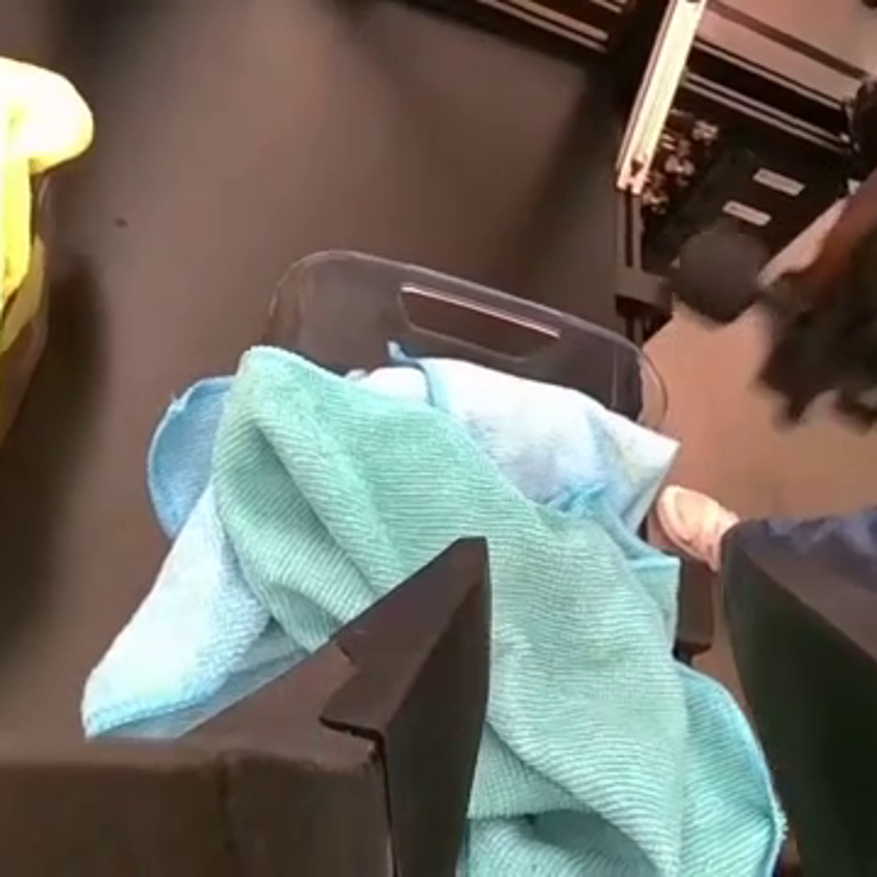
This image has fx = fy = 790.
The blue towel located at (325, 473) lies ahead of the gripper tips, along the gripper axis, by 11.7 cm.
To center on the blue towel located at (325, 473), the arm must translate left.
